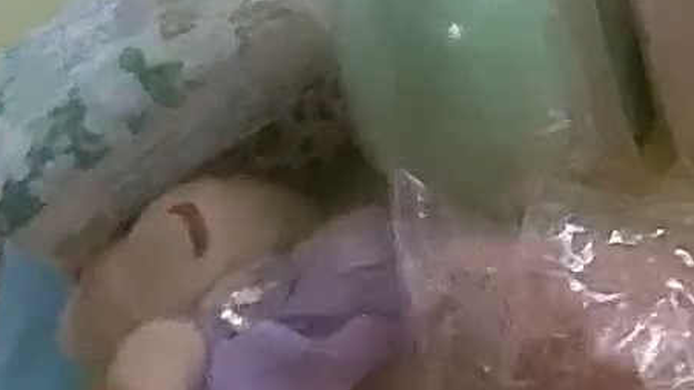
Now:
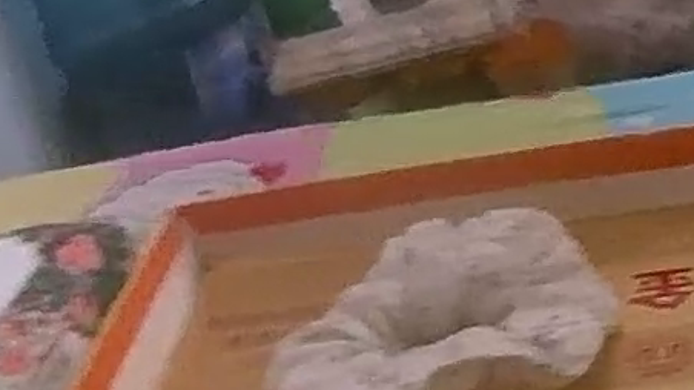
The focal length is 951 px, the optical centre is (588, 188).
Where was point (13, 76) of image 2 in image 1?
out of view
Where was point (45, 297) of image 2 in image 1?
out of view
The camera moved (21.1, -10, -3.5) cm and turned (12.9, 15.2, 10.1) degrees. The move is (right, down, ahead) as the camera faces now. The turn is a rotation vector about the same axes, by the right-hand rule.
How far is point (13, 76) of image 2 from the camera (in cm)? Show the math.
Match in image 1: out of view, so can't triangulate
Depth ≈ 88.8 cm
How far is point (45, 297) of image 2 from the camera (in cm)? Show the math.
Match in image 1: out of view, so can't triangulate
Depth ≈ 26.4 cm
